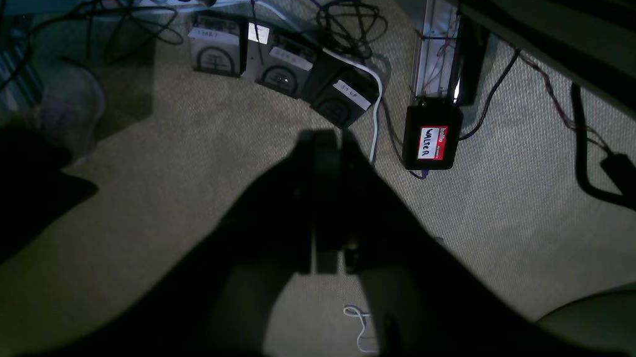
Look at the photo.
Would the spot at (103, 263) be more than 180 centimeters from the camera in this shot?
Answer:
no
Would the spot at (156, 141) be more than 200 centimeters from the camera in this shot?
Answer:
no
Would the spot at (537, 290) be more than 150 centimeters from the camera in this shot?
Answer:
no
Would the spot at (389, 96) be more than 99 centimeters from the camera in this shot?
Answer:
no
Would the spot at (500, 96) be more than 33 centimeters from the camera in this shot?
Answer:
yes
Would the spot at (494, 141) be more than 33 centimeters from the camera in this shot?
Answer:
yes
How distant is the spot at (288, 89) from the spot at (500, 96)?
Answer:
46.9 centimeters
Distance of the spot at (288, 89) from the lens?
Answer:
72.5 centimeters
